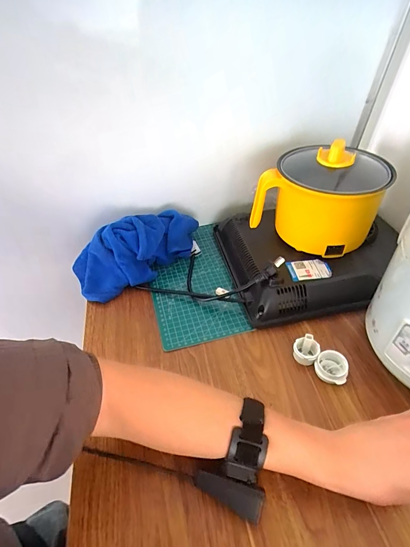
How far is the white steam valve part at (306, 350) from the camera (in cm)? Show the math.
Edge pixels: (306, 333), (306, 366)
Physical span ≈ 4.5 cm
Span in pixels = 366 - 333 = 33 px
Focal length ≈ 320 px
Distance = focal length · physical span / span in pixels = 320 · 4.5 / 33 = 43.6 cm
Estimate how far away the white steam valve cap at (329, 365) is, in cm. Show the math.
Edge pixels: (331, 349), (331, 384)
Physical span ≈ 4.6 cm
Span in pixels = 384 - 349 = 35 px
Distance = focal length · physical span / span in pixels = 320 · 4.6 / 35 = 42.1 cm
